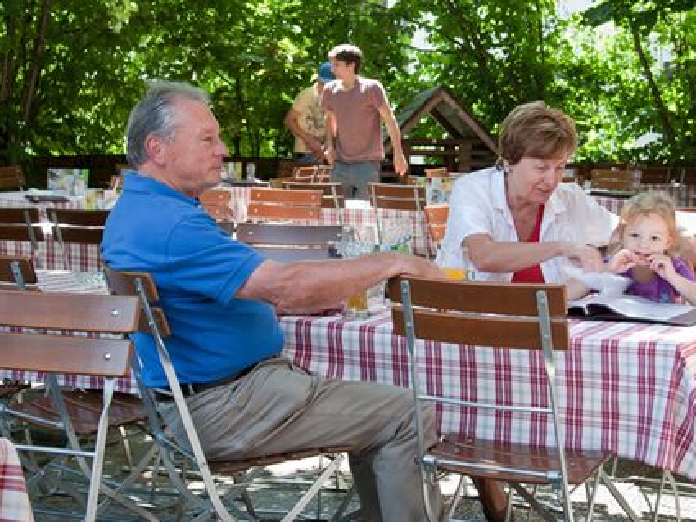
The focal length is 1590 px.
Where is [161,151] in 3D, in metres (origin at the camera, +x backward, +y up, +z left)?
(-4.52, 0.31, 0.53)

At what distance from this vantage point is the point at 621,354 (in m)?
4.29

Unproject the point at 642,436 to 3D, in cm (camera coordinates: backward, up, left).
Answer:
(-430, -48, -80)

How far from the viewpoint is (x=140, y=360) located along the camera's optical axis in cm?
446

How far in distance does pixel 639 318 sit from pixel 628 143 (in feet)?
56.4

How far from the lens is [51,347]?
385cm

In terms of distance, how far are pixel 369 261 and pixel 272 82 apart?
1533 cm

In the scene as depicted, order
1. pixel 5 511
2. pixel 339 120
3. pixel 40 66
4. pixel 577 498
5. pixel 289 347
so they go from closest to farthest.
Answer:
1. pixel 5 511
2. pixel 289 347
3. pixel 577 498
4. pixel 339 120
5. pixel 40 66

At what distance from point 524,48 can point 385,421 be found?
1741 cm

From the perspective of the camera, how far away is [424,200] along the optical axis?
1098 cm

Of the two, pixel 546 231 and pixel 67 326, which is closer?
pixel 67 326

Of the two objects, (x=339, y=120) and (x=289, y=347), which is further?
(x=339, y=120)

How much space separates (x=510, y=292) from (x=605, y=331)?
54cm

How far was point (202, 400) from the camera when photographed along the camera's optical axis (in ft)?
14.3

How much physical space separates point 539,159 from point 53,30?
12.7 meters

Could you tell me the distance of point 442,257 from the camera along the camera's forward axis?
553cm

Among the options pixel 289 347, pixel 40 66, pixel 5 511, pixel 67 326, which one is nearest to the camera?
pixel 5 511

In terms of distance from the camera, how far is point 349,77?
1226cm

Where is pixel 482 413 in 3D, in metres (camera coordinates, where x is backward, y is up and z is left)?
(-4.59, -0.44, -0.39)

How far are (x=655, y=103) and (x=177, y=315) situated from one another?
16.8m

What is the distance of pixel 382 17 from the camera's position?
2185cm

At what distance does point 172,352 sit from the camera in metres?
4.40

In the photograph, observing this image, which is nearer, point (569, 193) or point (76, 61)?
point (569, 193)
